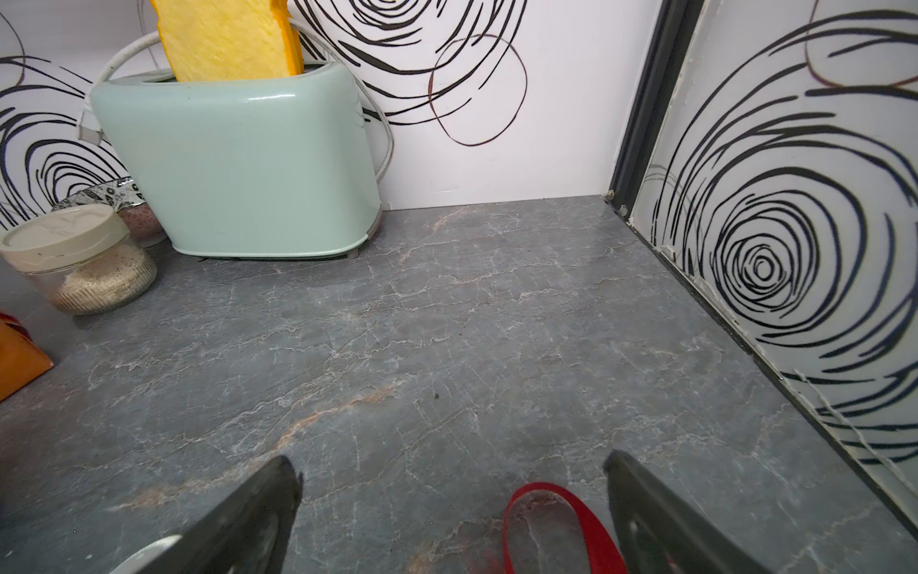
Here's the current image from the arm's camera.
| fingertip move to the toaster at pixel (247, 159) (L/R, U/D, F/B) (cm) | 18 left / 6 up / 23 forward |
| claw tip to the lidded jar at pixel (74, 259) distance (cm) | 38 |
